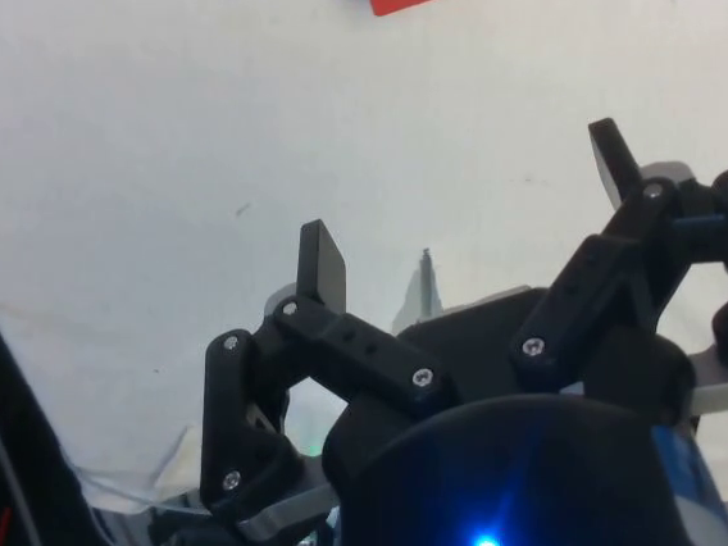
Operator: Work out which of the spot at pixel (190, 212) and the spot at pixel (424, 31) is closer to the camera.
Options: the spot at pixel (190, 212) | the spot at pixel (424, 31)
Robot: the spot at pixel (424, 31)
Operator: What's the camera's distance to the spot at pixel (80, 365)?
Options: 230 mm | 737 mm | 412 mm
Robot: 737 mm
Operator: From where this photo was taken, how far away is the spot at pixel (37, 163)?
Options: 940 mm | 585 mm
Robot: 585 mm
